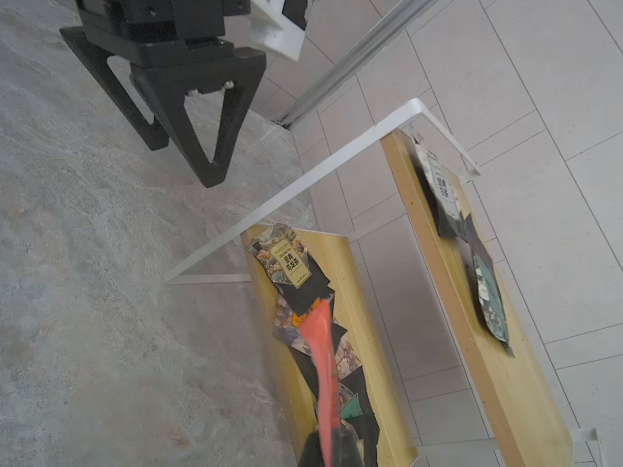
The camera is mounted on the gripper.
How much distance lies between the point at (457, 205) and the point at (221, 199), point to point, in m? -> Roughly 0.422 m
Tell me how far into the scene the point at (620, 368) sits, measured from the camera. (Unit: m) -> Roughly 0.450 m
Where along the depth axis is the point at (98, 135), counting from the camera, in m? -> Roughly 0.480 m
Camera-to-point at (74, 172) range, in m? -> Roughly 0.432 m
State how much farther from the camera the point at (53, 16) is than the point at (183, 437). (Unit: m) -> Roughly 0.127 m
